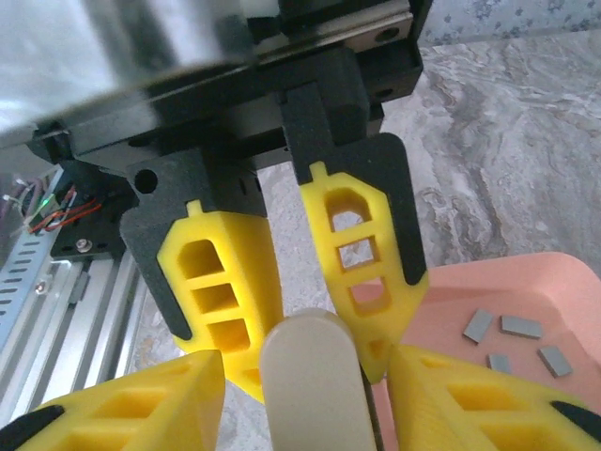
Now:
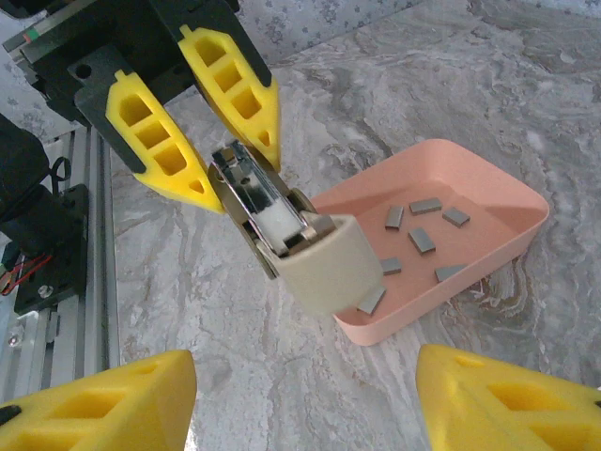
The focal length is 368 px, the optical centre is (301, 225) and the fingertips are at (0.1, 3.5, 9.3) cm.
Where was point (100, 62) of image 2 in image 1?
[172, 175]
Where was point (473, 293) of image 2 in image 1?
out of view
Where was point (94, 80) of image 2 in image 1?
[156, 202]
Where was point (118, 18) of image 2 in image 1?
[220, 112]
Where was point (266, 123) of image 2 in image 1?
[388, 330]
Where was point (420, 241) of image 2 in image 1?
[498, 372]
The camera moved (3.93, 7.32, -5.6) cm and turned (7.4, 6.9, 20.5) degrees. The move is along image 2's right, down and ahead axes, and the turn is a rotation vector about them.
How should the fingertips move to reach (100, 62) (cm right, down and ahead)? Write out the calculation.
Match in image 1: (172, 175)
Lens distortion: small
Without the rotation = (172, 175) rotated by (-7.4, -6.9, -20.5) degrees = (119, 279)
Parallax in y = 279 - 62 = 217 px
Pixels from centre = 279 - 225 = 54 px
Depth = (focal length * move down - pixels from centre * move ahead) / parallax = (368 * 7.32 - 54 * (-5.6)) / 217 = (2693.76 - (-302.4)) / 217 = 2996.16 / 217 = 13.8 cm
Right of the camera ~ -7.7 cm
Down from the camera ~ -6.2 cm
Offset = (right, down, depth) - fingertips = (-7.7, -6.2, 13.8) - (0.1, 3.5, 9.3) = (-7.8, -9.7, 4.5) cm
If I closed now, would that point be between the fingertips? no
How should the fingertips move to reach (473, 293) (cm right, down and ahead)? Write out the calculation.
Match in image 1: out of view, so can't triangulate
Depth ~ 27.8 cm
Right of the camera = (x - centre x) * depth / focal length = (473 - 301) * 27.8 / 368 = 13.0 cm
Down from the camera = (y - centre y) * depth / focal length = (293 - 225) * 27.8 / 368 = 5.1 cm
Offset = (right, down, depth) - fingertips = (13.0, 5.1, 27.8) - (0.1, 3.5, 9.3) = (12.9, 1.6, 18.5) cm
If I closed now, would that point be between the fingertips? no
